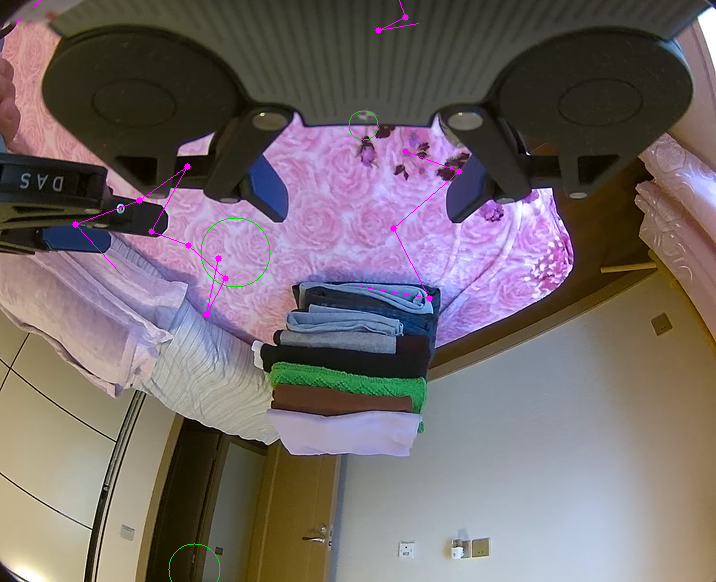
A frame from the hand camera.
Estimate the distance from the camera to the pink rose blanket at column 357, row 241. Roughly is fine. Around 67 centimeters.
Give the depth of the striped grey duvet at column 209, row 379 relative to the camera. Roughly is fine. It's about 89 centimeters away.
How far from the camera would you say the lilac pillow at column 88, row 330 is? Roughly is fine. Estimated at 59 centimeters.
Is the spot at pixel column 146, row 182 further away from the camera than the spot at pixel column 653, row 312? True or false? false
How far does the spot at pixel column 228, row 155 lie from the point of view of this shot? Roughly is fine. Close to 7 centimeters.
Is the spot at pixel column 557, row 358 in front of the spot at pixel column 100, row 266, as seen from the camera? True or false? false
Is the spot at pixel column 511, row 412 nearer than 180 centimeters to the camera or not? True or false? true
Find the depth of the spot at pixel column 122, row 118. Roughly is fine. 5 centimeters or so.
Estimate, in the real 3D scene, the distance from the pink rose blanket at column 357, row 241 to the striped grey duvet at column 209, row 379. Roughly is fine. About 61 centimeters.
